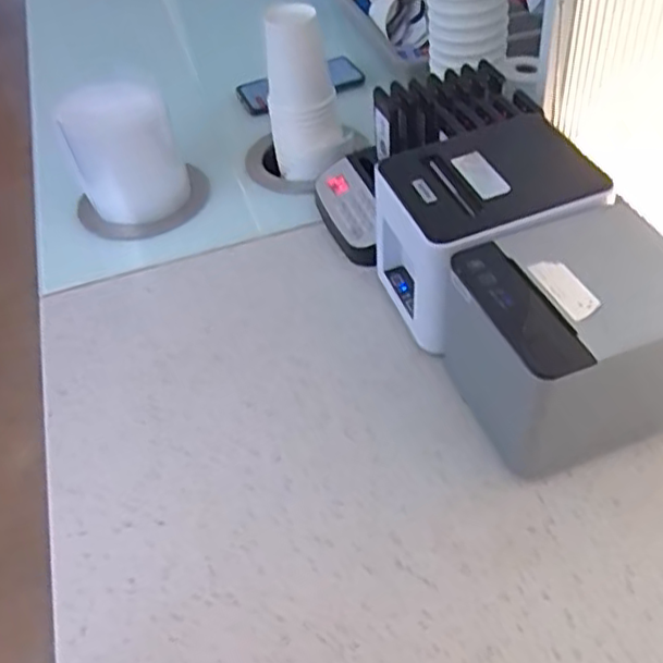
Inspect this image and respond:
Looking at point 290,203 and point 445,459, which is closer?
point 445,459

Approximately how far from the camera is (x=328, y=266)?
720 millimetres

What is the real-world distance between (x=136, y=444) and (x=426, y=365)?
24.9cm

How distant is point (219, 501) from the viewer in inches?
20.87

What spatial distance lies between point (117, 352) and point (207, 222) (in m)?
0.225

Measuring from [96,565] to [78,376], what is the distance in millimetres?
190

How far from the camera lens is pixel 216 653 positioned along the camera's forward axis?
1.542 ft

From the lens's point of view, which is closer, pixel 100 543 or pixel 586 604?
pixel 586 604

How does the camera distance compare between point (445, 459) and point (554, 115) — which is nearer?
point (445, 459)

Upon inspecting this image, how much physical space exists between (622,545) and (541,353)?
143mm

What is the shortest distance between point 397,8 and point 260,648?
2.632 feet

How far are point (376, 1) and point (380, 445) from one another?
29.03 inches

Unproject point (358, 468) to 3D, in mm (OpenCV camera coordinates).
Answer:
(20, 102, 536)

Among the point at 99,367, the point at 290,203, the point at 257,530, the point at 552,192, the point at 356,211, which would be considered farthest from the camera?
the point at 290,203

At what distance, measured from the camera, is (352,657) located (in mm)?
451

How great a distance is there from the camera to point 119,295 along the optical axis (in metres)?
0.726

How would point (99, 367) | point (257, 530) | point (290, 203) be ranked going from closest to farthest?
point (257, 530) < point (99, 367) < point (290, 203)

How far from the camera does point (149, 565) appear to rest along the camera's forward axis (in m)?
0.508

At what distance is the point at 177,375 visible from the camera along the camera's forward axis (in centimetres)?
63.3

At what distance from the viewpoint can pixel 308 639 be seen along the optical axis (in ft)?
1.529

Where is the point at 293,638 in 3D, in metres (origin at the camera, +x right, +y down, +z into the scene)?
(-0.025, 0.199, 0.468)

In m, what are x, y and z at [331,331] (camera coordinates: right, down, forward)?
(0.000, 0.000, 0.651)

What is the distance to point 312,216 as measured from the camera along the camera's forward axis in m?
0.770
